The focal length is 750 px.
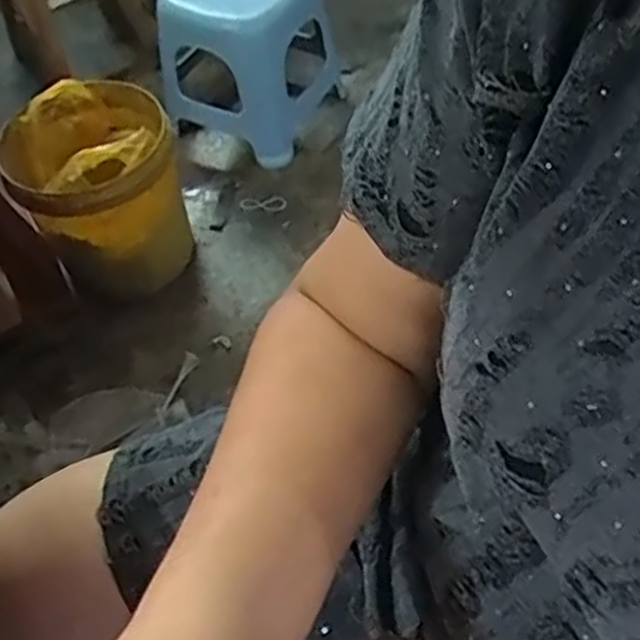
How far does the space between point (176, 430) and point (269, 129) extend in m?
1.056

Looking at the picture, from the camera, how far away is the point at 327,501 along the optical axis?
0.987 ft

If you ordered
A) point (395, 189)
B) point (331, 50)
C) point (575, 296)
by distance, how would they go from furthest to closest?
point (331, 50) → point (395, 189) → point (575, 296)

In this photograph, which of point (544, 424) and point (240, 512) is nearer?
point (544, 424)

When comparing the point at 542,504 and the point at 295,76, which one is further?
the point at 295,76

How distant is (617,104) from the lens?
21.3 cm

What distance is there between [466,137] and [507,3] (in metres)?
0.050

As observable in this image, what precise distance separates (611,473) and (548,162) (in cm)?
9.8

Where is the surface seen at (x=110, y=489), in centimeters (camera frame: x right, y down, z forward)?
(-14.4, 11.7, 51.7)

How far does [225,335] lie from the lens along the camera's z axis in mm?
1293

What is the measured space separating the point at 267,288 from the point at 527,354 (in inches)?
45.13

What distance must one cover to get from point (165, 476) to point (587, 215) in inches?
14.62

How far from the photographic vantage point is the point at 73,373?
1.301 m

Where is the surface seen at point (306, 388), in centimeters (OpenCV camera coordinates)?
(-0.6, 3.1, 33.4)

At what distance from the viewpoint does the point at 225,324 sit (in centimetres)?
130.4

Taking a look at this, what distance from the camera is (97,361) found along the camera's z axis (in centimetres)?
132.5

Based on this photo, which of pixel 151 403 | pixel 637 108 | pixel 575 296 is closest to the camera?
pixel 637 108

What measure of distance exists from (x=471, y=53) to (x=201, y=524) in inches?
7.43

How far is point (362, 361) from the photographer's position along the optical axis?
0.346 metres

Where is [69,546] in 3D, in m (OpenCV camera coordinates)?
(-0.174, 0.157, 0.525)

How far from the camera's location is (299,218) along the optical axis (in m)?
1.453

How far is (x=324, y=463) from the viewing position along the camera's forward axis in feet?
1.004

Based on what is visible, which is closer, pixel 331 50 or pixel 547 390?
pixel 547 390
